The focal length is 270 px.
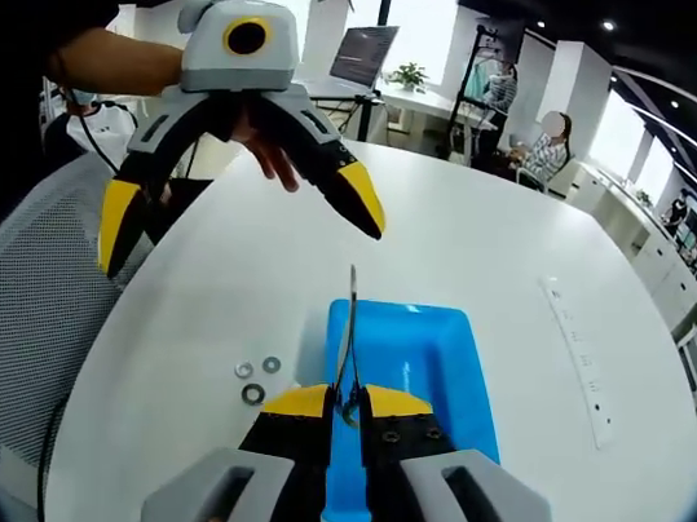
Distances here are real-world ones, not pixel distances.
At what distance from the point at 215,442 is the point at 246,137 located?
0.817 feet

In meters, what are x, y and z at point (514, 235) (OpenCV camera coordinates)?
(0.322, -0.050, 0.461)

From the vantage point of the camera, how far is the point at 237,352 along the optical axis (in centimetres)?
22.2

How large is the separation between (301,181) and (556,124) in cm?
197.3

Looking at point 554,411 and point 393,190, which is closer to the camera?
point 554,411

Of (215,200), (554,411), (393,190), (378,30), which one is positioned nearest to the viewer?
(554,411)

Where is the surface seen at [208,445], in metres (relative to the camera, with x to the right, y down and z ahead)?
(-0.108, 0.141, 0.154)

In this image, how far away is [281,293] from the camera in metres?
0.28

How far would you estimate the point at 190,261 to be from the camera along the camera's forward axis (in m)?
0.29

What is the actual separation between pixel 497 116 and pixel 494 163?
0.41 meters

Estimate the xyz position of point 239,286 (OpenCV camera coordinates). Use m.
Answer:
(-0.117, 0.027, 0.278)

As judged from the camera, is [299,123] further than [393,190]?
No

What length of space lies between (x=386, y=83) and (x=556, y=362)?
10.438 feet

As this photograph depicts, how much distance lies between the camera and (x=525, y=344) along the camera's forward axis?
0.27m

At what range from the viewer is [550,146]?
1426mm

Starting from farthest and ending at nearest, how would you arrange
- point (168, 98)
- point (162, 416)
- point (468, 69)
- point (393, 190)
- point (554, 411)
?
point (468, 69)
point (393, 190)
point (554, 411)
point (162, 416)
point (168, 98)

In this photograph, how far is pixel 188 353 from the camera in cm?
20.9

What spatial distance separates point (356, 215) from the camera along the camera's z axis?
0.16 meters

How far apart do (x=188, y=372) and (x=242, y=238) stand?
190 millimetres

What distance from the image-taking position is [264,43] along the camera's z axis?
121 millimetres

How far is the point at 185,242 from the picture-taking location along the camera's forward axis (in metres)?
0.31

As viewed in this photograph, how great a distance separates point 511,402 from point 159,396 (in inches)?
13.05

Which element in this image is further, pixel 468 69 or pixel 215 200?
pixel 468 69
